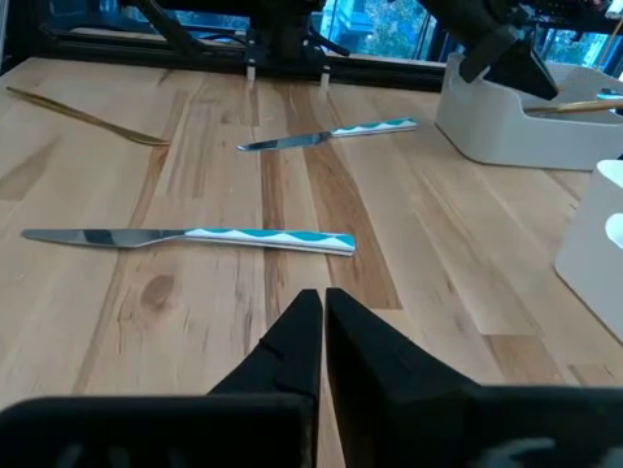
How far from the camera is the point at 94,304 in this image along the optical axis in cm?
23.7

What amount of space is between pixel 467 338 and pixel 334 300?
196 mm

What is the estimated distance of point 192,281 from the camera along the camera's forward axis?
0.869 feet

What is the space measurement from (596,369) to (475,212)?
6.43 inches

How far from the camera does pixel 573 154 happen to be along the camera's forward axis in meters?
0.471

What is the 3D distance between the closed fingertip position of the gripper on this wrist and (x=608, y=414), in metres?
0.076

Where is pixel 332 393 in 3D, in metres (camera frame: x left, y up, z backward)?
(-0.004, -0.034, -0.091)

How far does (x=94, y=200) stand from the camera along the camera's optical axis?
31.7 cm

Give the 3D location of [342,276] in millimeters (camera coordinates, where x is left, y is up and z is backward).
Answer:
(-20, -29, -292)

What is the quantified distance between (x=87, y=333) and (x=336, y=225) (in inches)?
7.62

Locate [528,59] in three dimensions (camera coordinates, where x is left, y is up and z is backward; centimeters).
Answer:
(-20.9, 16.9, -42.2)

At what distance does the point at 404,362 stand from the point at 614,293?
0.889 feet

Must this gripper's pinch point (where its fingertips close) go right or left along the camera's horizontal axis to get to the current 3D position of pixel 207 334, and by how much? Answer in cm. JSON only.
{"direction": "left", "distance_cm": 6.2}

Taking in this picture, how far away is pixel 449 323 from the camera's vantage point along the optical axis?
271 millimetres

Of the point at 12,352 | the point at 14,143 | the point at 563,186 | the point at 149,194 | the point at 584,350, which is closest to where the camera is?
the point at 12,352

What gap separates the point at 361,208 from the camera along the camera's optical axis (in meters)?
0.363

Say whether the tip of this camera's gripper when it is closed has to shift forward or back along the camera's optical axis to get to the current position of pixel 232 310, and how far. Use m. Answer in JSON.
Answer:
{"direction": "forward", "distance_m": 0.142}

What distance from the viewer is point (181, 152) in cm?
39.9

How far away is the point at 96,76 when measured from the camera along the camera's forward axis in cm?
53.2

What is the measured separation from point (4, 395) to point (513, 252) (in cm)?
34.6

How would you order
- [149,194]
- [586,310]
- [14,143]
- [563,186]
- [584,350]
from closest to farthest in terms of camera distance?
[584,350] < [586,310] < [149,194] < [14,143] < [563,186]

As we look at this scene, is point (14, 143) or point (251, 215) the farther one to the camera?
point (14, 143)

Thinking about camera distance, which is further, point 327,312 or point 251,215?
point 251,215

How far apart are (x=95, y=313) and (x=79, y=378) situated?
1.67 inches

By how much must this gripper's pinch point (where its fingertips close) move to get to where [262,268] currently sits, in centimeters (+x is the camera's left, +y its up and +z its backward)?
(3.6, -0.4, -17.6)

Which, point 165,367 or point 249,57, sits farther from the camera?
point 249,57

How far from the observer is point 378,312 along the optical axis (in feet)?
0.881
